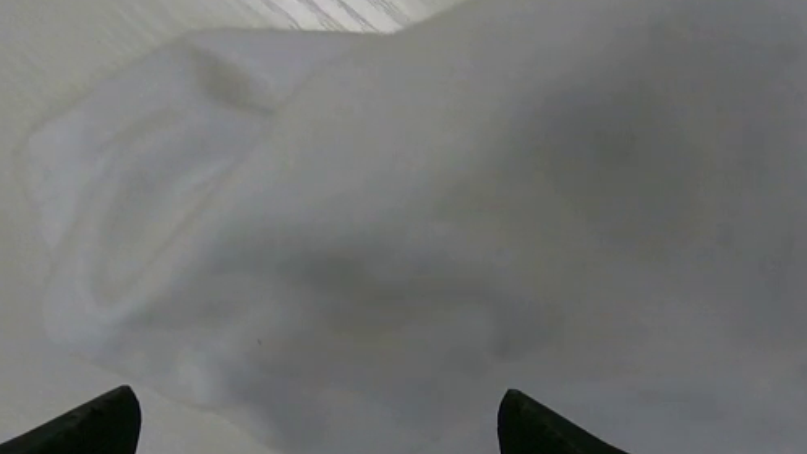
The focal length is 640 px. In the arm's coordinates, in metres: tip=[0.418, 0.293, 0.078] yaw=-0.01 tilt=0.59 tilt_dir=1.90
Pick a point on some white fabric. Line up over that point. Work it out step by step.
White fabric: pixel (563, 192)
Where the gripper would land: (366, 323)
Error right in the picture ≈ 0.057 m
Error up in the picture ≈ 0.044 m
Picture right, in the arm's axes = (cos(yaw), sin(yaw)) = (cos(-0.01), sin(-0.01)) = (1.000, -0.010)
Picture up, in the arm's axes = (-sin(yaw), cos(yaw)) = (0.010, 1.000)
Move = error right * picture right + error up * picture up = 0.057 * (1.000, -0.010) + 0.044 * (0.010, 1.000) = (0.057, 0.043) m
New position = tip + move = (0.418, 0.293) + (0.057, 0.043) = (0.475, 0.336) m
Length of the move = sqrt(0.057^2 + 0.043^2) = 0.071 m
Lined up before the move (within 0.02 m)? 0.071 >= 0.02, so no
